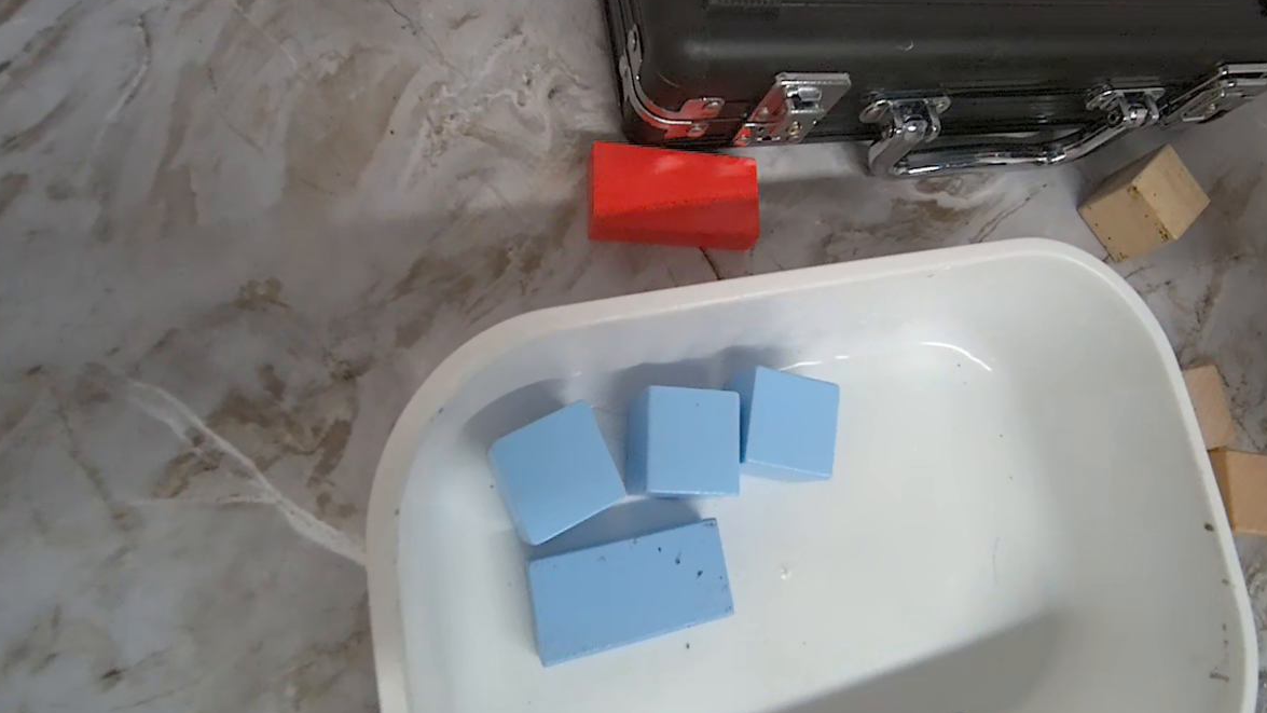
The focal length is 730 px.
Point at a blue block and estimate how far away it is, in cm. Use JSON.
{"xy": [619, 593], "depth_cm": 21.7}
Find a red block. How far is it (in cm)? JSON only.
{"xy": [669, 197], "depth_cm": 25.0}
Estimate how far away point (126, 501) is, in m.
0.201
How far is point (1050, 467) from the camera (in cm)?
27.6
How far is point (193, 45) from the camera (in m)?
0.229
